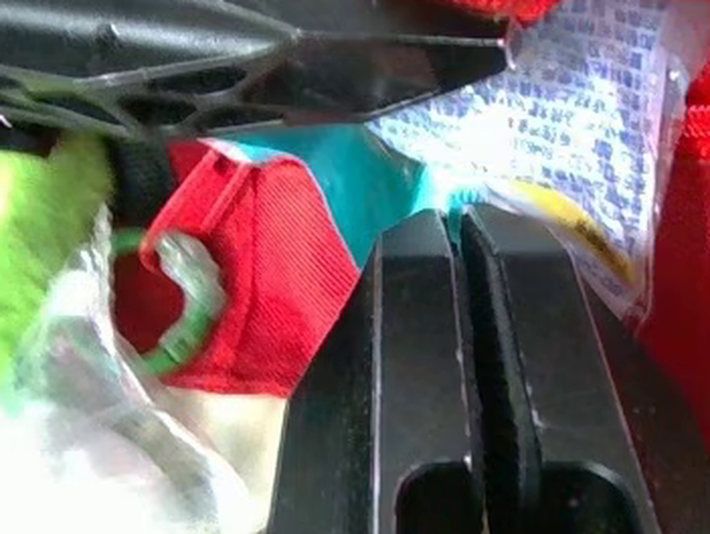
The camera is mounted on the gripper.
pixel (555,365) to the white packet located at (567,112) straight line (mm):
38
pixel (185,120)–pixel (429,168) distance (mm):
36
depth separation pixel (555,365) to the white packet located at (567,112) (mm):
27
